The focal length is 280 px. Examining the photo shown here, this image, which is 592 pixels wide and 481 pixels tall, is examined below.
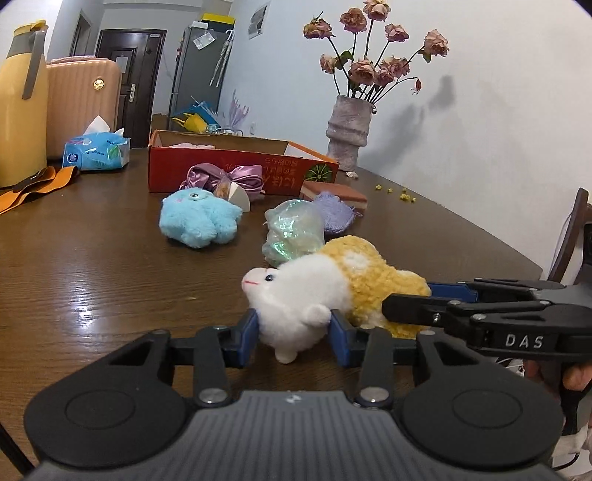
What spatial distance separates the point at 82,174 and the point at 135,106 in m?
4.423

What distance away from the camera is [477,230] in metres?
0.611

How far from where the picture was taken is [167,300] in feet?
0.616

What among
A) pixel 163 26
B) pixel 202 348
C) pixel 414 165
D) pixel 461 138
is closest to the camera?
pixel 202 348

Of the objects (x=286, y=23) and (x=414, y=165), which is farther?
(x=286, y=23)

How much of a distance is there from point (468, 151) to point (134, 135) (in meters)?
4.735

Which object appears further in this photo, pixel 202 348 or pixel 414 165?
pixel 414 165

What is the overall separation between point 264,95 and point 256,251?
6.220 ft

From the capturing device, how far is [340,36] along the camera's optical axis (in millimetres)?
1052

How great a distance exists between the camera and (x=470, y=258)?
0.409 metres

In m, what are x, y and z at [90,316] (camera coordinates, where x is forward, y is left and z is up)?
(0.150, 0.143, -0.048)

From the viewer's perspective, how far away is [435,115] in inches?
28.93

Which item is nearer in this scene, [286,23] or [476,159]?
[476,159]

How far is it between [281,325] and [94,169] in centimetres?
47.9

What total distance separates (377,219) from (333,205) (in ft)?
0.520

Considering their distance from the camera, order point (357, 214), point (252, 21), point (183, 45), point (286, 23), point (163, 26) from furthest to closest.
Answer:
point (163, 26) → point (183, 45) → point (252, 21) → point (286, 23) → point (357, 214)

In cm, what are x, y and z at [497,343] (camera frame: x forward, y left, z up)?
(9.8, -9.5, -4.5)

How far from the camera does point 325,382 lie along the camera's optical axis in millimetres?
156

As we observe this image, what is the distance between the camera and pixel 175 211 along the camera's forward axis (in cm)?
25.4

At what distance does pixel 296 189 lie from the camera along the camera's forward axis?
471 mm

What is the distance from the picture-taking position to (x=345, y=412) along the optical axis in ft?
0.172

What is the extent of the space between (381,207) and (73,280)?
1.754 feet

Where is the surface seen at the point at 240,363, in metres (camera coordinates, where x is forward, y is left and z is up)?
(0.097, 0.021, -0.044)
